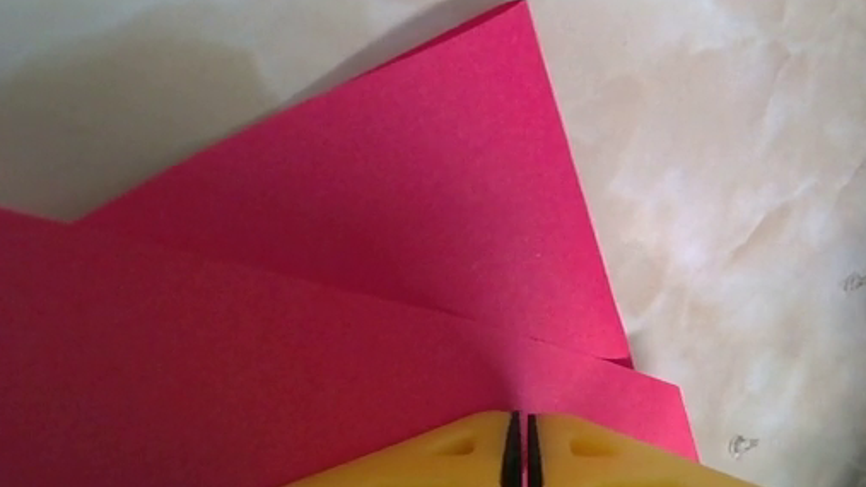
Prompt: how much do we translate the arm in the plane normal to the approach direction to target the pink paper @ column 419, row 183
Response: 1.2 cm left, 4.0 cm up

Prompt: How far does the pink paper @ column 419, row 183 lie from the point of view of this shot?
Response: about 7.6 cm

